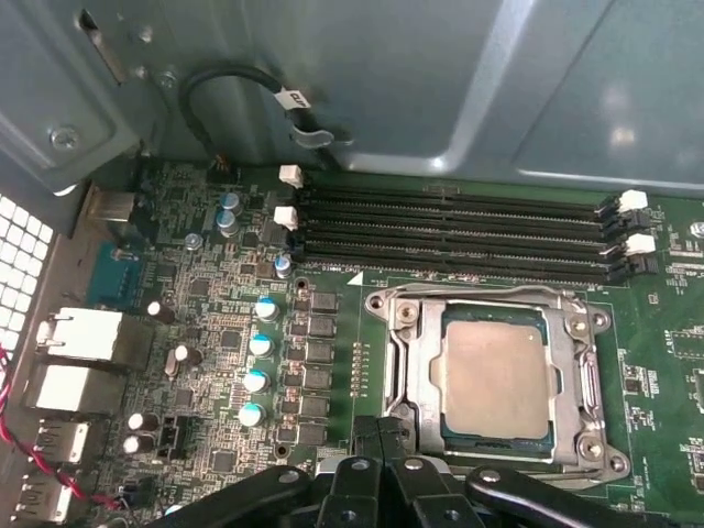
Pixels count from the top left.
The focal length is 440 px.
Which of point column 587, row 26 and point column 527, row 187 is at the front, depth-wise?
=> Point column 587, row 26.
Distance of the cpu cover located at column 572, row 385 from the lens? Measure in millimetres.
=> Approx. 167 millimeters.
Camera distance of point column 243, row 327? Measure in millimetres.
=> Approx. 179 millimeters.
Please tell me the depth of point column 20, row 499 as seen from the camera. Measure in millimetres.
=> Approx. 143 millimeters.
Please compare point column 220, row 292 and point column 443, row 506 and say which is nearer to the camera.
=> Point column 443, row 506.
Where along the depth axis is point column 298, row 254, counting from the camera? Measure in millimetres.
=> Approx. 180 millimeters.
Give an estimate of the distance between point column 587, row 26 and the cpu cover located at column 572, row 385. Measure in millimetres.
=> Approx. 124 millimeters.
